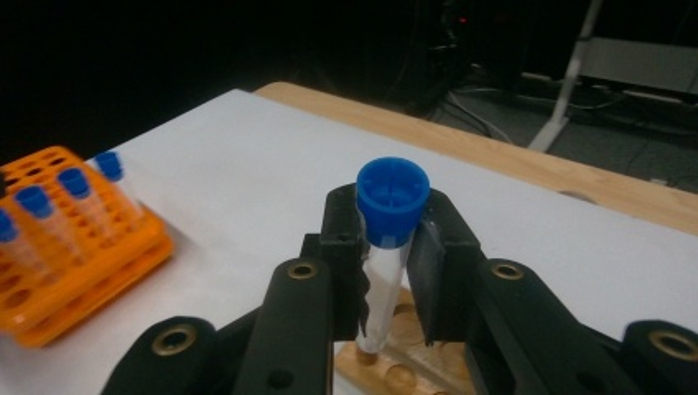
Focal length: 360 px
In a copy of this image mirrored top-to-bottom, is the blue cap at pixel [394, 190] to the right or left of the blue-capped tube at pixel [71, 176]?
right
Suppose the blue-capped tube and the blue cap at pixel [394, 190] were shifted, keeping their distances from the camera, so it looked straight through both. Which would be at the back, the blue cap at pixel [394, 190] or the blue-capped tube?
the blue-capped tube
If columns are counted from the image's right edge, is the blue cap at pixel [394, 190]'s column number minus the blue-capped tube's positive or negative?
negative
